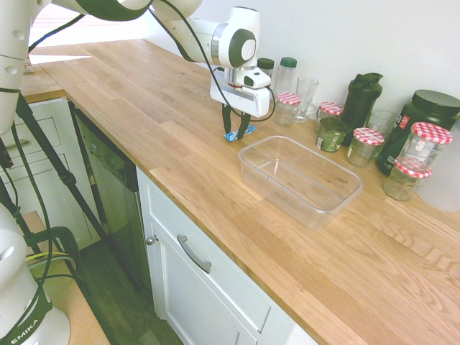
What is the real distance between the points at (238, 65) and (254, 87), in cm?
8.0
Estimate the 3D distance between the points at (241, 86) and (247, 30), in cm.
15.5
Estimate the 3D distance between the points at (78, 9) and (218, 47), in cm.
35.5
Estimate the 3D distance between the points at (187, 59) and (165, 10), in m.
0.249
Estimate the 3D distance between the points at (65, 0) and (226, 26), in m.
0.389
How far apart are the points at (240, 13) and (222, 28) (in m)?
0.072
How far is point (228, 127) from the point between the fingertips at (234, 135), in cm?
3.2
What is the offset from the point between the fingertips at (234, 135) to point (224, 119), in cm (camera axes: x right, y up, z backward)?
-3.1, 4.7, 1.1
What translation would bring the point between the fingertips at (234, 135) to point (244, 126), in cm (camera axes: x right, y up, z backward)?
2.8, 2.0, 5.8
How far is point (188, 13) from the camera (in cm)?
46.1
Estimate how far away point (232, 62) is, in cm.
63.7
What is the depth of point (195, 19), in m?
0.648
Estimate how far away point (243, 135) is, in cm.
84.7
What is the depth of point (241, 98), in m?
0.778
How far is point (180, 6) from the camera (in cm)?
43.8
